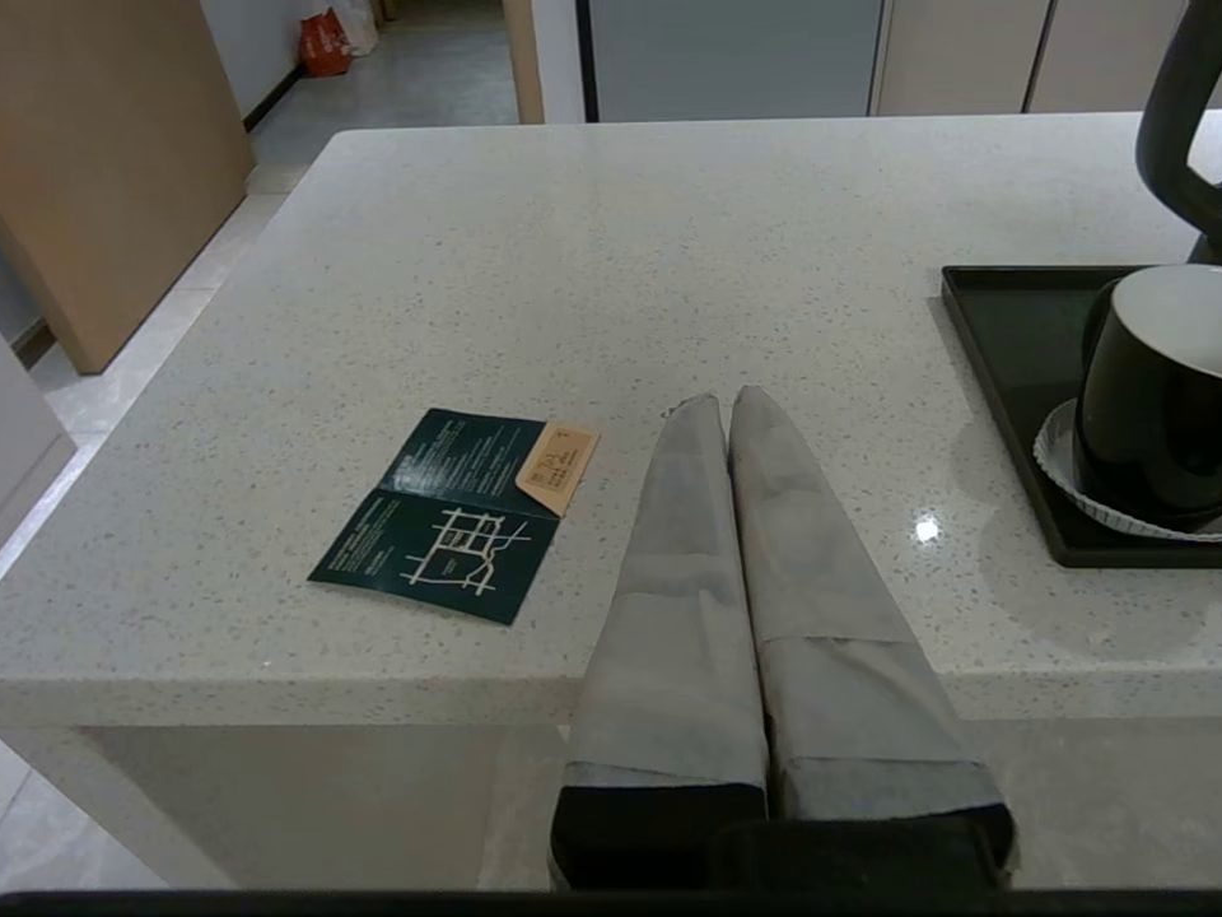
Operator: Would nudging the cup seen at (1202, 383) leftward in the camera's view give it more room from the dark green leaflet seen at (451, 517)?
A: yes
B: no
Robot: B
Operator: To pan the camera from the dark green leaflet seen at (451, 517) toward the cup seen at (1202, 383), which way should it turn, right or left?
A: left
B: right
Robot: B
